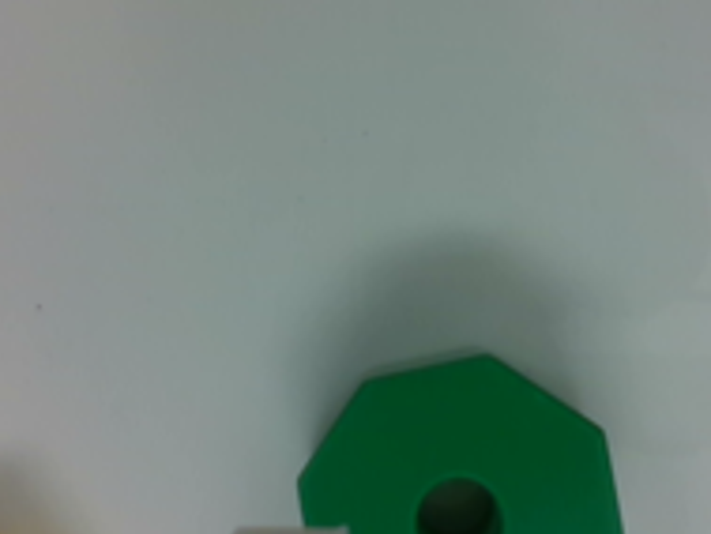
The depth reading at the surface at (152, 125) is 25.2 centimeters.
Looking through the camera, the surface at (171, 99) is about 25.2 centimeters away.
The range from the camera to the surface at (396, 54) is 24.9 centimeters.
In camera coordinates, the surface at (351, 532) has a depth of 22.2 centimeters.
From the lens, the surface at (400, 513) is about 22.1 centimeters away.
